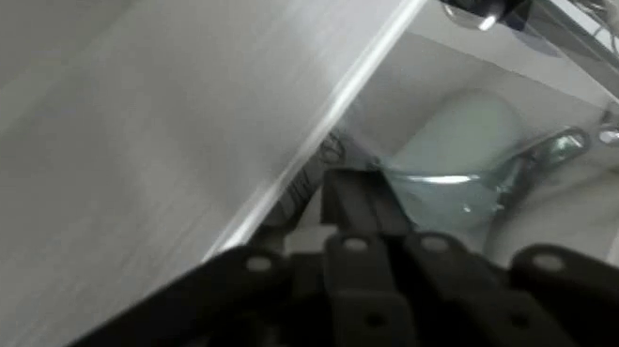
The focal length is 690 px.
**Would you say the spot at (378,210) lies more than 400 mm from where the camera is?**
Nope

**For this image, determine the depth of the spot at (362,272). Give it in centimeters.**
12.1

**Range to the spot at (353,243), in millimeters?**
130

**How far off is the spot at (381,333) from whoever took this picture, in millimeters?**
97

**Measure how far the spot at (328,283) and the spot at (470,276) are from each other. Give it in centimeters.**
2.4

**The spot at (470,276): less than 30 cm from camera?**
Yep

